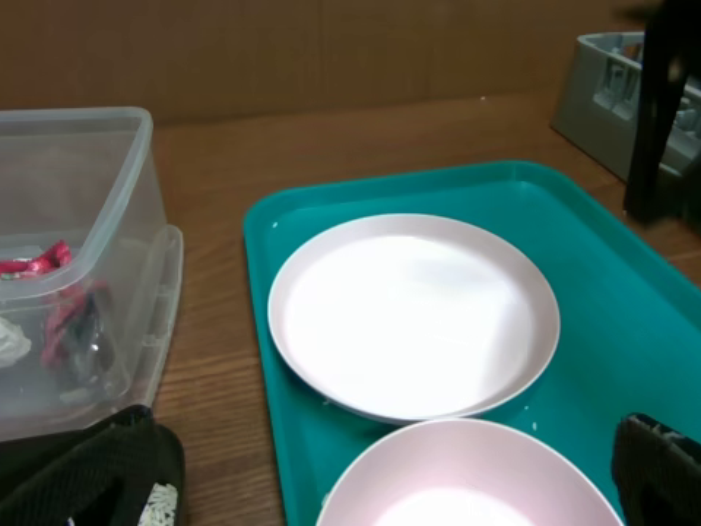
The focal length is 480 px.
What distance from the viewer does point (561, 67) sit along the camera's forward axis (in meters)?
0.651

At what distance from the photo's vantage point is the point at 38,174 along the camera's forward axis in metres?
0.351

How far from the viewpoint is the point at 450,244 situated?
1.193 ft

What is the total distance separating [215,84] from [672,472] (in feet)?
1.909

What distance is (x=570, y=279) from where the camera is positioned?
0.347 m

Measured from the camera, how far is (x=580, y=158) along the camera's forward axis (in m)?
0.508

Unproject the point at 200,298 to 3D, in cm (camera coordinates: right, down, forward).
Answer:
(-10.4, 2.5, 34.3)

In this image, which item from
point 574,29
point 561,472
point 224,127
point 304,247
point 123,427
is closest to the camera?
point 123,427

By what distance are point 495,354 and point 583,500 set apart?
0.375ft

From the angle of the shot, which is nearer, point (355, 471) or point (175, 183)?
point (355, 471)

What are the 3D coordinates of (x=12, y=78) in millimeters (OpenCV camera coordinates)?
(-347, -191, 515)

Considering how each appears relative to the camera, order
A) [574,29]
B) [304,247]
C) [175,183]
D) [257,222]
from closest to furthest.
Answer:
[304,247]
[257,222]
[175,183]
[574,29]

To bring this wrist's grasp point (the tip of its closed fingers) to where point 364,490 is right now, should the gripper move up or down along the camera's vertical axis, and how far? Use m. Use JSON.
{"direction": "down", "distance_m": 0.060}

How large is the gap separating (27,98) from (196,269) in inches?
13.11

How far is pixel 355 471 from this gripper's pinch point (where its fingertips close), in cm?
10.8

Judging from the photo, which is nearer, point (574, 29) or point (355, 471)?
point (355, 471)

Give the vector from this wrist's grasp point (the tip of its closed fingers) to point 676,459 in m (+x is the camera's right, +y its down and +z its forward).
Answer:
(0.046, -0.002, -0.023)

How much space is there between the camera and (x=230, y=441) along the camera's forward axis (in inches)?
10.08

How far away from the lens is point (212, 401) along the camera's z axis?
27.7 cm

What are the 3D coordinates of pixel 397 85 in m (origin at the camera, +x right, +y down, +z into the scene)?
(0.062, -0.230, 0.611)

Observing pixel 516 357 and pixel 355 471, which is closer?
pixel 355 471

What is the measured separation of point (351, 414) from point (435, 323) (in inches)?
3.34

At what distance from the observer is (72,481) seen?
7.3 cm

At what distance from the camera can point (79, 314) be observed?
0.746ft

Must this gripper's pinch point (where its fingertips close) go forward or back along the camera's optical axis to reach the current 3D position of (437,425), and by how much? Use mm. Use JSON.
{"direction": "forward", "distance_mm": 110}

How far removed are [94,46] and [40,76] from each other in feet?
0.216

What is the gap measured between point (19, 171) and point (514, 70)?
1.892 feet
